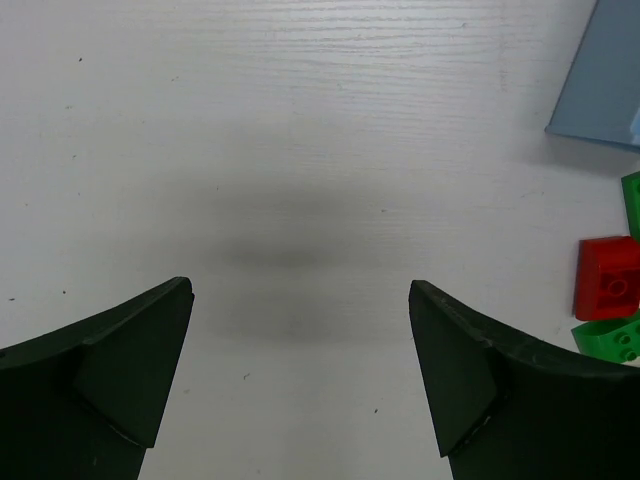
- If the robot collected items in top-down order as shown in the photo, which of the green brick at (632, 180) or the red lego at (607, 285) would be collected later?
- the red lego
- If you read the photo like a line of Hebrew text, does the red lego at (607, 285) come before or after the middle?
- before
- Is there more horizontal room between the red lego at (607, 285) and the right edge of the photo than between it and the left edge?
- no
